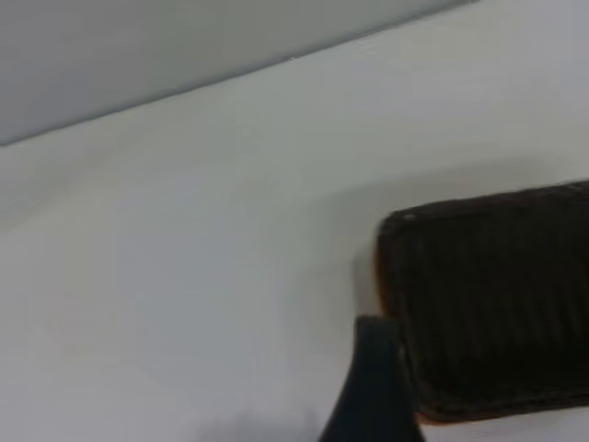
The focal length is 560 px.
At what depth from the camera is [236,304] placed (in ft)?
1.949

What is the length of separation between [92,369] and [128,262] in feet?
0.383

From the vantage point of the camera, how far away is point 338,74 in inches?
26.87

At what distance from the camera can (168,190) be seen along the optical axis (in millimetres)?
651

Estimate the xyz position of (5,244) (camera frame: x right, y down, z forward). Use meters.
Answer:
(-0.333, 0.019, 0.642)

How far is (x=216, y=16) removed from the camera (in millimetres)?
592

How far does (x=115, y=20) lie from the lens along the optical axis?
564 millimetres

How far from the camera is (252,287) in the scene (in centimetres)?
59.9

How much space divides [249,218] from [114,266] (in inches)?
6.18

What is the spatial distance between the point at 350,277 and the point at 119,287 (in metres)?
0.250

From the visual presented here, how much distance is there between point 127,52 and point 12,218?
0.772ft

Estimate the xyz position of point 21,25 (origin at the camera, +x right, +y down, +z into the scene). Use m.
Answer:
(-0.264, -0.192, 0.539)

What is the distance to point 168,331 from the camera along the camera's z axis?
0.590 m

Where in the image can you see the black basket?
(497, 305)

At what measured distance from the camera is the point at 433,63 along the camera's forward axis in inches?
26.42
